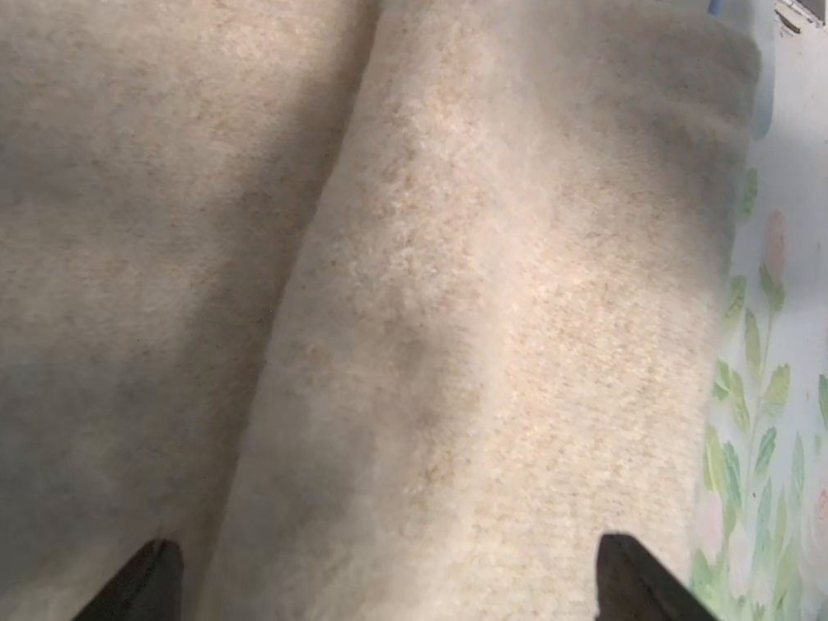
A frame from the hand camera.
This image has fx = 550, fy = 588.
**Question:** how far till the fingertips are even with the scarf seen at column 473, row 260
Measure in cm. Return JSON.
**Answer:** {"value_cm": 4.9}

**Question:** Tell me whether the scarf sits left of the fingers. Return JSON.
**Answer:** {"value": false}

